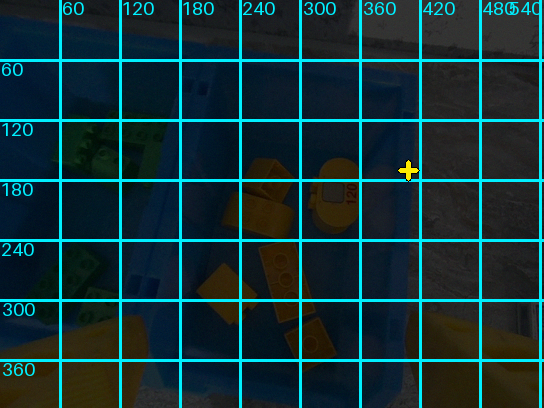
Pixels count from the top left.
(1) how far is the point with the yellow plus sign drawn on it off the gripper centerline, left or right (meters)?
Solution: right by 0.086
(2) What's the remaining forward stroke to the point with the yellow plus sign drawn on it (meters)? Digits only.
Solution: 0.132
